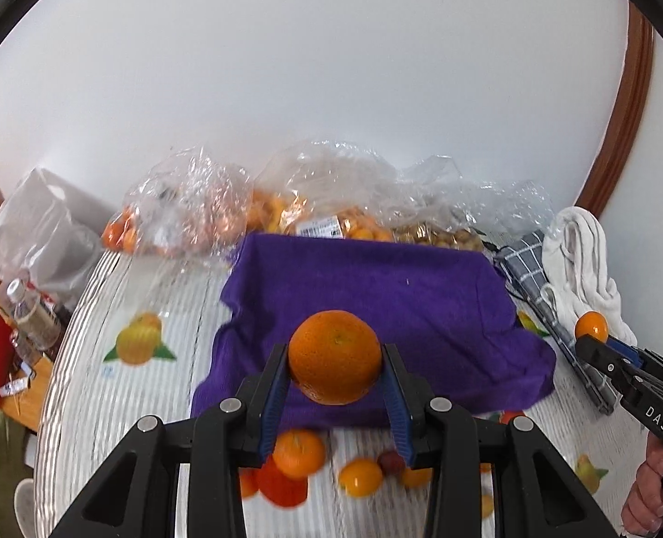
Give the depth of the point at column 272, row 478 relative to the camera.
17.6 cm

Give the depth of the point at column 151, row 290 relative to the camera.
28.3 cm

Give the depth of the point at column 527, row 292 relative to the camera.
35.3 cm

Give the depth of the point at column 403, row 384 relative to the camera.
8.3 cm

Give the depth of the point at column 278, row 487 relative to the camera.
17.1 cm

